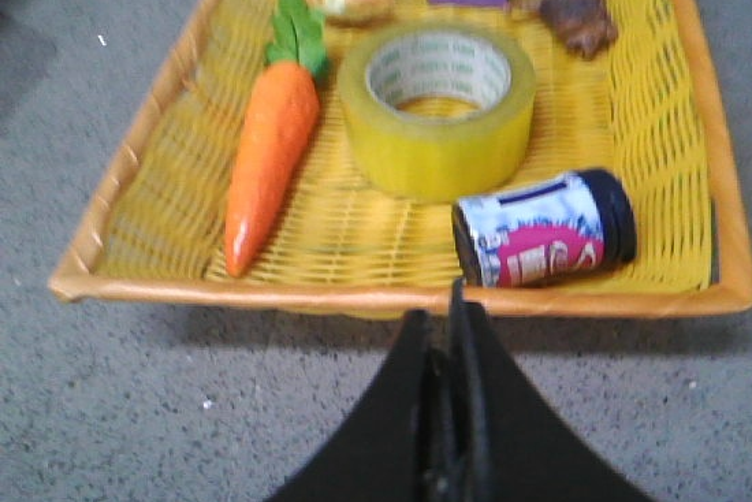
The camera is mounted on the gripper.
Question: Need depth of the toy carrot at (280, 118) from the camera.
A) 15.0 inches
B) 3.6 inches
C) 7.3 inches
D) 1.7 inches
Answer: A) 15.0 inches

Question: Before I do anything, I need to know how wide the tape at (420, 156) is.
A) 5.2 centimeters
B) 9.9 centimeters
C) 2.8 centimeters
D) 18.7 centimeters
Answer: B) 9.9 centimeters

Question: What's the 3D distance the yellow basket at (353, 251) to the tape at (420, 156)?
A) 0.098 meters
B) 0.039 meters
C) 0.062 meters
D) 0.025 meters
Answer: C) 0.062 meters

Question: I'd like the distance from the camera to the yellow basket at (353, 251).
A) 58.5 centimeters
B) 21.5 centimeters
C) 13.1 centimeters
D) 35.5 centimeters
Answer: D) 35.5 centimeters

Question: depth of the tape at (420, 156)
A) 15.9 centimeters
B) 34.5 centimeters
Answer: B) 34.5 centimeters

